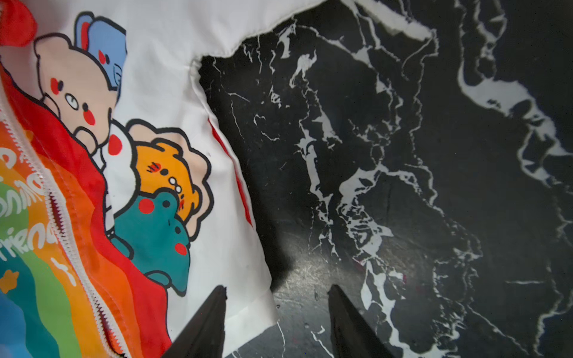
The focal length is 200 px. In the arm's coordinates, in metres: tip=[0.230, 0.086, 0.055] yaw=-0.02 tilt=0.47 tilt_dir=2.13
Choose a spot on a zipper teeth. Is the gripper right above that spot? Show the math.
Zipper teeth: pixel (62, 234)
Where the gripper would land: (298, 254)
Gap right in the picture ≈ -0.210 m
Gap up in the picture ≈ -0.001 m
Picture right, in the arm's axes = (cos(yaw), sin(yaw)) = (cos(-0.02), sin(-0.02)) = (1.000, -0.020)
Picture up, in the arm's axes = (-sin(yaw), cos(yaw)) = (0.020, 1.000)
Move = gap right × picture right + gap up × picture up = -0.210 × (1.000, -0.020) + (-0.001) × (0.020, 1.000) = (-0.210, 0.003) m
Goal = tip + move = (0.230, 0.086) + (-0.210, 0.003) = (0.020, 0.089) m
Length of the move = √((-0.210)² + 0.003²) = 0.210 m
Lined up (within 0.02 m)? 0.210 ≥ 0.02, so no
